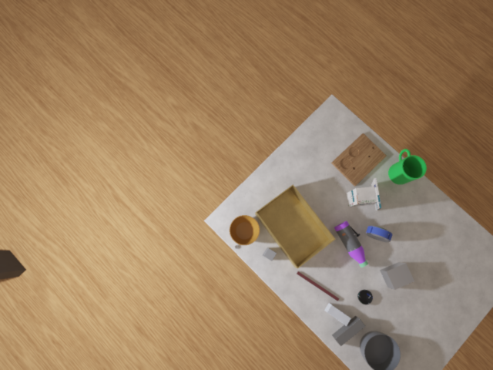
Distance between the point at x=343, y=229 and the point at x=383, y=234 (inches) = 5.2
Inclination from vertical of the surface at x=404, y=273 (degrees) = 90
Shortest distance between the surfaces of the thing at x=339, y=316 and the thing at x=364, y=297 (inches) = 2.6
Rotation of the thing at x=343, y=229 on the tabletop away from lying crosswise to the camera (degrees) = 62
